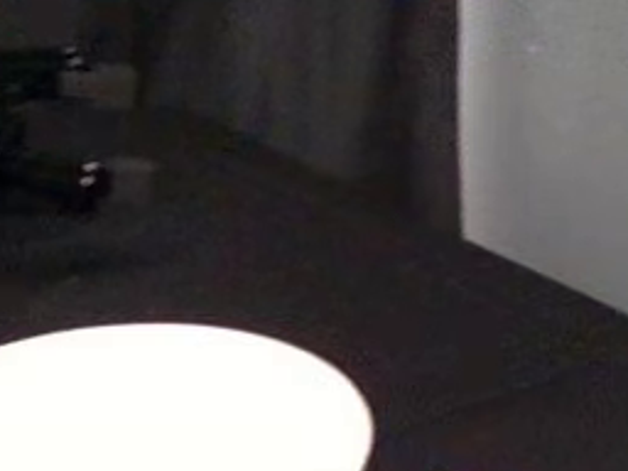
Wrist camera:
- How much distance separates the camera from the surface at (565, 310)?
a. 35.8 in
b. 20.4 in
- b. 20.4 in
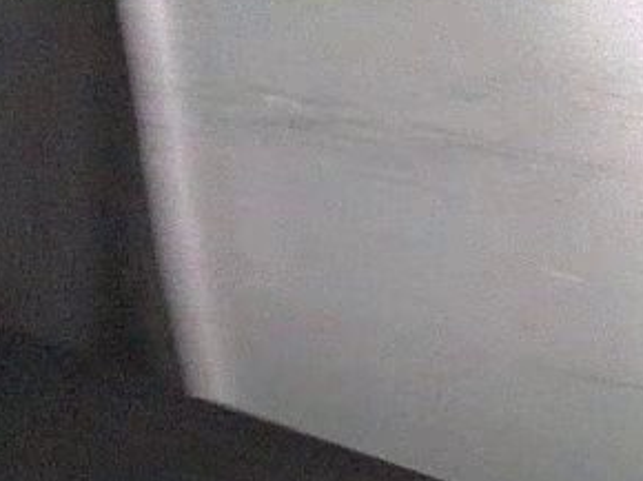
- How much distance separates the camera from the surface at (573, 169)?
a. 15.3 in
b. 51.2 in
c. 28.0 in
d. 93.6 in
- c. 28.0 in
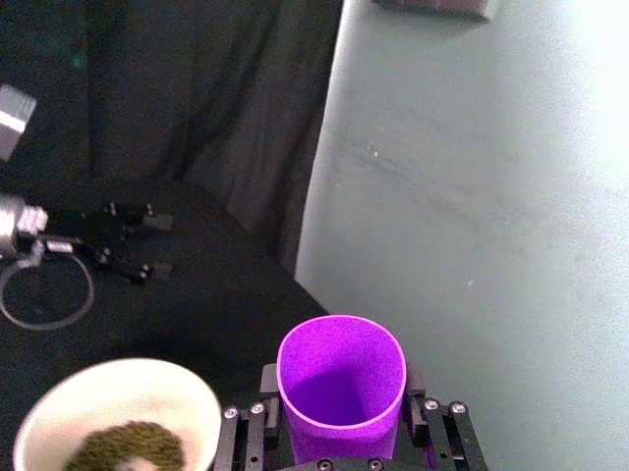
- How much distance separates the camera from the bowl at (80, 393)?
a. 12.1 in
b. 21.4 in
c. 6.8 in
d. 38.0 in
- a. 12.1 in
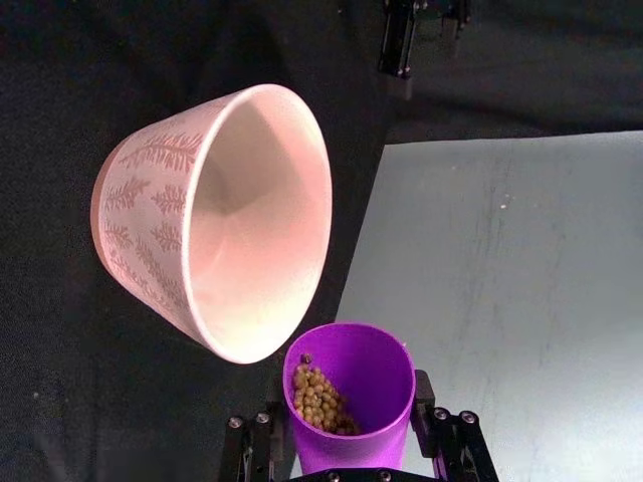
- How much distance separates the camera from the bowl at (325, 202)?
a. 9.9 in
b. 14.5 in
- a. 9.9 in
